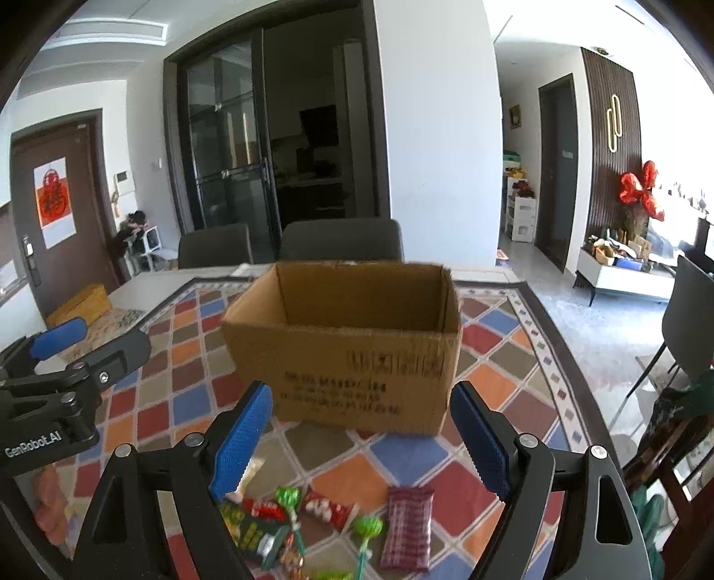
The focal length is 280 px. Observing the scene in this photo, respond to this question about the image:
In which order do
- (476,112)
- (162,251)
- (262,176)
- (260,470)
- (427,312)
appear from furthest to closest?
(162,251), (262,176), (476,112), (427,312), (260,470)

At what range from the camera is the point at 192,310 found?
59.5 cm

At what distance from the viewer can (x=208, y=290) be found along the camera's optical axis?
694 mm

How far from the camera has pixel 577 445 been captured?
0.743ft

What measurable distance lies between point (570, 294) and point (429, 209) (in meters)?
1.632

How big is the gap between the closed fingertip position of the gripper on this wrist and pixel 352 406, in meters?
0.158

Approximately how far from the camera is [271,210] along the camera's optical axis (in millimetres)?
1605

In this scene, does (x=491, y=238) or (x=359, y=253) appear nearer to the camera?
(x=359, y=253)

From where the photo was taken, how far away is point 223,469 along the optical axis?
6.4cm

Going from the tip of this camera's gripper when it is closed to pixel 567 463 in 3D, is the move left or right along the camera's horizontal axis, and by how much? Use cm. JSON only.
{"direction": "right", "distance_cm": 6.4}

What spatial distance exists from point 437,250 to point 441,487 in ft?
4.472

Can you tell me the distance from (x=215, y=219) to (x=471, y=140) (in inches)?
69.27

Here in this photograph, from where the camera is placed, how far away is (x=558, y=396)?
297mm

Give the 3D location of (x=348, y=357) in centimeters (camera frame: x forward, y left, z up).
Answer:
(23.5, 1.0, -4.4)

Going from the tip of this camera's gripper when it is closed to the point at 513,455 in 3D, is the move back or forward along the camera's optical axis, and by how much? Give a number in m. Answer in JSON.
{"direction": "back", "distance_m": 0.064}

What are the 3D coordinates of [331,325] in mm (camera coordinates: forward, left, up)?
(401, 42, -28)

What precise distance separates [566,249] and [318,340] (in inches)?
116.85

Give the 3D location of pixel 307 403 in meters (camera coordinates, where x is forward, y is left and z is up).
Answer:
(0.286, 0.058, -0.107)

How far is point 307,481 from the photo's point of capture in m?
0.246

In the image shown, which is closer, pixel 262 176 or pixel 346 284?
pixel 346 284

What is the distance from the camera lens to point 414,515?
19.8cm

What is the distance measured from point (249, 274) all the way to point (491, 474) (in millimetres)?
795

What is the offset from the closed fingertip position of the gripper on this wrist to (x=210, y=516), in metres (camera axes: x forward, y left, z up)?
(-0.086, 0.036, -0.012)

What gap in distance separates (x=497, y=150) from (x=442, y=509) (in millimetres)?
1471

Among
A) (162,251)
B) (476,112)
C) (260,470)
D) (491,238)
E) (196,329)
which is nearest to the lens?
(260,470)

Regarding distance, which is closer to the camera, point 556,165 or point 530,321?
point 530,321

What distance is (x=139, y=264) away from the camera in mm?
1733
